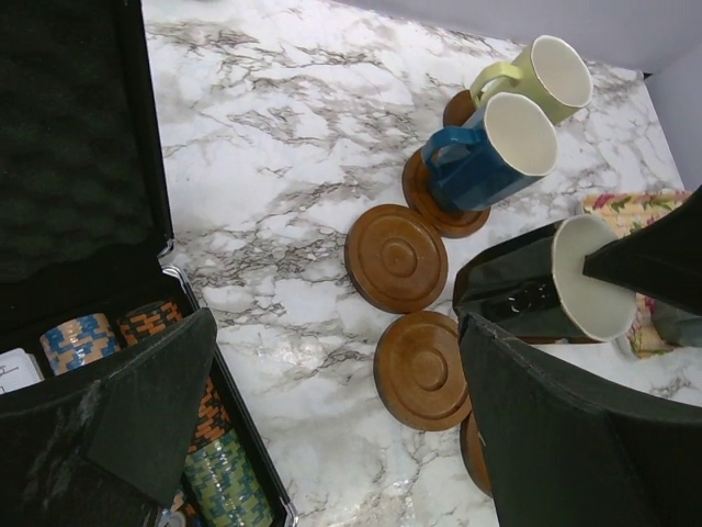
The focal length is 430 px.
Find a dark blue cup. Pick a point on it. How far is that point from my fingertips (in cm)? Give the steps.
Where the fingertips would meet: at (335, 323), depth ~ 14.9 cm
Dark blue cup: at (484, 159), depth ~ 36.5 cm
Forward = object depth - fingertip depth = 36.5 - 14.9 = 21.6 cm
Right of the fingertips ~ 11.7 cm
Down from the fingertips ~ -11.2 cm
Total distance = sqrt(forward**2 + right**2 + down**2) = sqrt(21.6**2 + 11.7**2 + (-11.2)**2) = 27.0 cm
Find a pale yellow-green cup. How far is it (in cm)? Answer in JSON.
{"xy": [550, 74], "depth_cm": 42.2}
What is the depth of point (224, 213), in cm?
37.3
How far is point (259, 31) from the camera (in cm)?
44.2
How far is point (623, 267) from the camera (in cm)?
28.2
